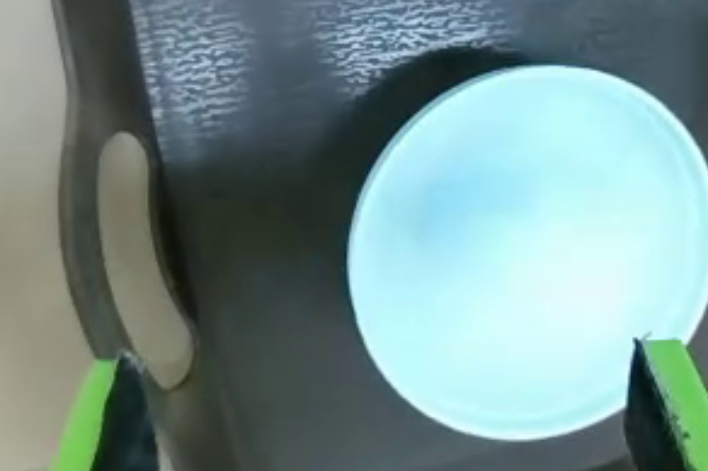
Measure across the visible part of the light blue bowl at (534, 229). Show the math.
True size ≈ 11.1 cm
Edge pixels: (398, 389), (662, 107)
Size in the image = √((662 − 398)² + (389 − 107)²) = 386 px
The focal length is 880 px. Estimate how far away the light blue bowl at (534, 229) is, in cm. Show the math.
Depth = focal length × true size ÷ size in the image = 880 × 11.1 ÷ 386 = 25.3 cm
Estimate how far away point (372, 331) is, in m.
0.241
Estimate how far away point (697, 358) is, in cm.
33.2
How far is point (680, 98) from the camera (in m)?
0.312
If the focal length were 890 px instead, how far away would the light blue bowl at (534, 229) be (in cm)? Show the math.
Depth = focal length × true size ÷ size in the image = 890 × 11.1 ÷ 386 = 25.6 cm
